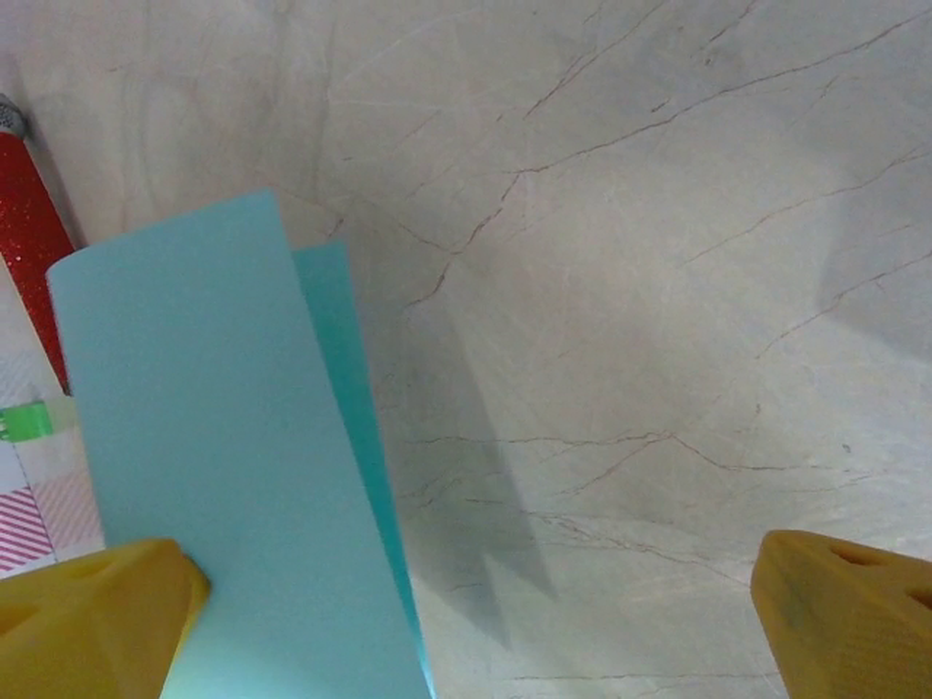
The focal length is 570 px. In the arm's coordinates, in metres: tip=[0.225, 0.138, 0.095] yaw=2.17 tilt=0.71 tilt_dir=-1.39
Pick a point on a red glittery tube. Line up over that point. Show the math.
Red glittery tube: at (34, 239)
Going straight down, the gripper lands at: (658, 430)
Offset right in the picture ≈ -0.398 m
Offset up in the picture ≈ 0.059 m
Picture right, in the arm's axes = (cos(yaw), sin(yaw)) = (cos(2.17), sin(2.17)) = (-0.564, 0.826)
Picture up, in the arm's axes = (-sin(yaw), cos(yaw)) = (-0.826, -0.564)
Move = offset right · picture right + offset up · picture up = -0.398 · (-0.564, 0.826) + 0.059 · (-0.826, -0.564) = (0.176, -0.362) m
Goal = tip + move = (0.225, 0.138) + (0.176, -0.362) = (0.401, -0.224) m
Distance to move = √(0.176² + (-0.362)²) = 0.403 m
Already lined up (within 0.02 m)? 0.403 ≥ 0.02, so no
